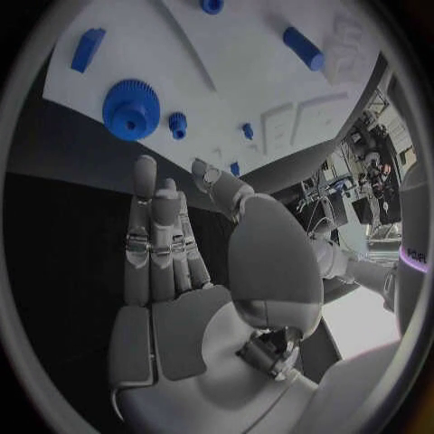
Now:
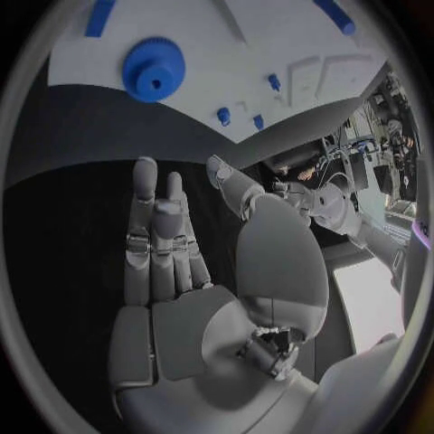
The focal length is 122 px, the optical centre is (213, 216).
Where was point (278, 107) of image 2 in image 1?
[253, 155]
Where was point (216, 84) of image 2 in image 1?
[192, 131]
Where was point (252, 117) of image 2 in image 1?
[229, 164]
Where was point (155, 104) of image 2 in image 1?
[135, 142]
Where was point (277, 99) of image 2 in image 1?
[252, 148]
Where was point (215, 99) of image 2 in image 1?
[192, 144]
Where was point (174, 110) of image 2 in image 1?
[153, 151]
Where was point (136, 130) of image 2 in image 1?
[117, 163]
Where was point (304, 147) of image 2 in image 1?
[283, 192]
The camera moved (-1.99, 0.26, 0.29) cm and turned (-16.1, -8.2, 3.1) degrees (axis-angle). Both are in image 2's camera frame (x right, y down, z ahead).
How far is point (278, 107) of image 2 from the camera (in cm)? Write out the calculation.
In image 1: (253, 155)
Lens distortion: too large to triangulate
Depth by eye ≈ 19.2 cm
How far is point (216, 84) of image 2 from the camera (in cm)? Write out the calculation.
In image 1: (192, 131)
Lens distortion: too large to triangulate
Depth by eye ≈ 12.3 cm
